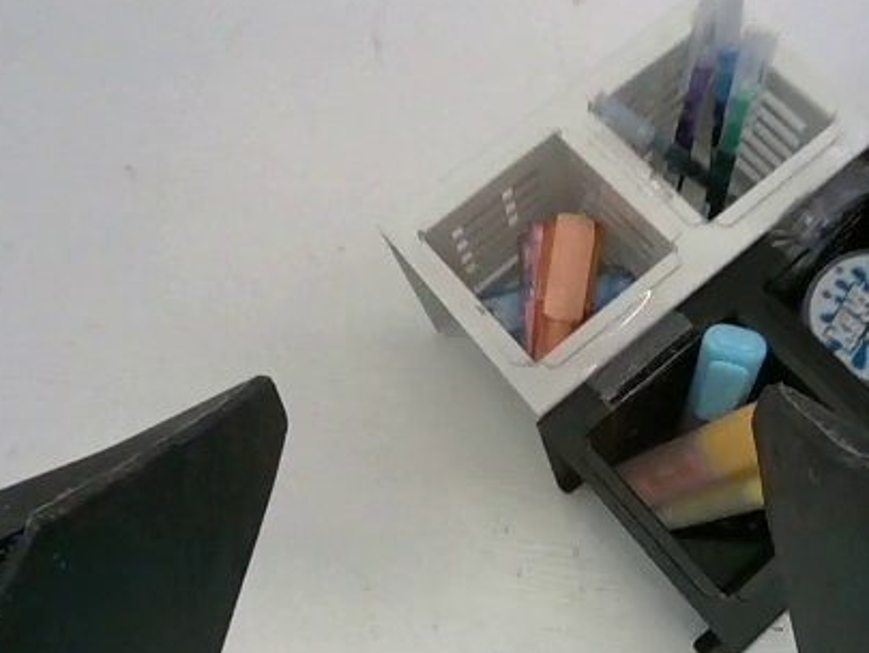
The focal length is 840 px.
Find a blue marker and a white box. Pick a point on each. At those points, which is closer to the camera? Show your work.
Blue marker: at (730, 351), depth ≈ 31.0 cm
White box: at (563, 164), depth ≈ 37.8 cm
Comparison: 31.0 < 37.8
Answer: blue marker
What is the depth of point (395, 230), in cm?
34.8
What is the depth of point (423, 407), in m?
0.455
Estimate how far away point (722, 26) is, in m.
0.362
